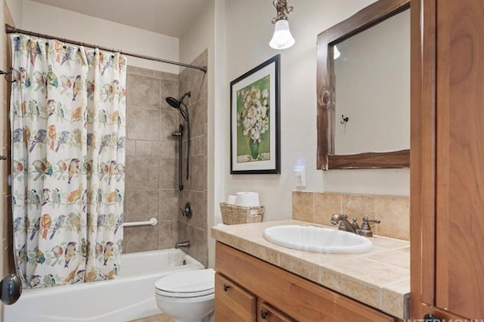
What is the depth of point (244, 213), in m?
1.97
